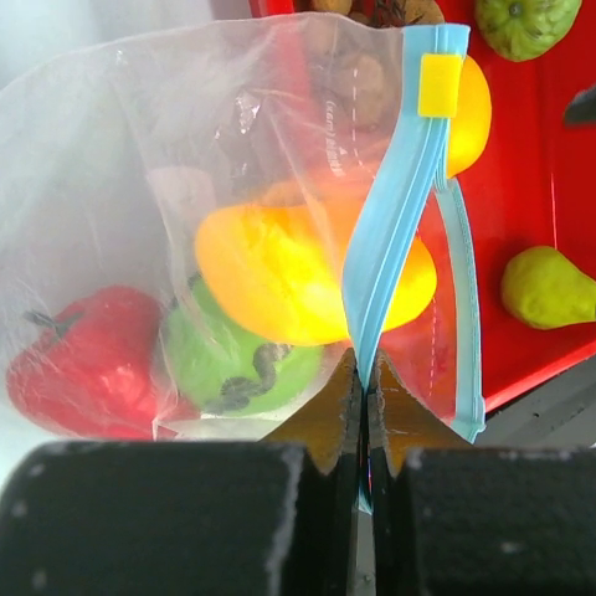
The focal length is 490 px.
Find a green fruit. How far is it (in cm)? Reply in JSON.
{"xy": [522, 30], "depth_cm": 33.9}
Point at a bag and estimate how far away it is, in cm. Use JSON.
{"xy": [199, 199], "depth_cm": 28.7}
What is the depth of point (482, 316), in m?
0.430
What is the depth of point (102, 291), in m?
0.277
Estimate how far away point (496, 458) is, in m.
0.034
